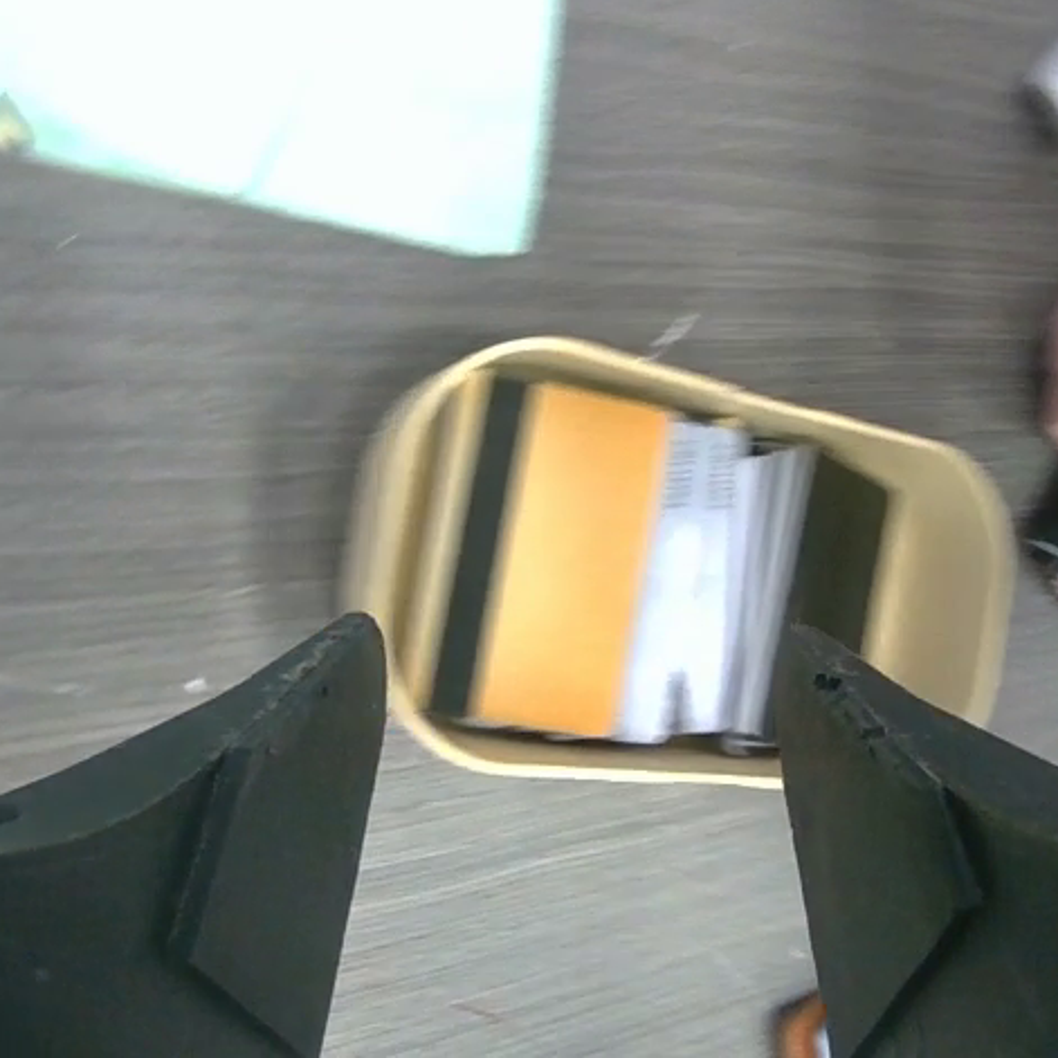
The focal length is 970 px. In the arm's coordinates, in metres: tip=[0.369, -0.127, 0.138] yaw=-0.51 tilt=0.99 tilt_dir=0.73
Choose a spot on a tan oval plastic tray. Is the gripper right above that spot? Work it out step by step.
Tan oval plastic tray: pixel (946, 558)
Going straight down, the gripper lands at: (406, 612)
Offset right in the image: about 0.171 m
Offset up in the image: about 0.013 m
Image right, in the arm's axes = (cos(yaw), sin(yaw)) = (cos(-0.51), sin(-0.51)) = (0.873, -0.488)
Image up, in the arm's axes = (-sin(yaw), cos(yaw)) = (0.488, 0.873)
Move = offset right * image right + offset up * image up = 0.171 * (0.873, -0.488) + 0.013 * (0.488, 0.873) = (0.156, -0.072) m
Goal = tip + move = (0.369, -0.127) + (0.156, -0.072) = (0.525, -0.199) m
Length of the move = sqrt(0.156^2 + (-0.072)^2) = 0.172 m
Lined up (within 0.02 m)? 0.172 >= 0.02, so no
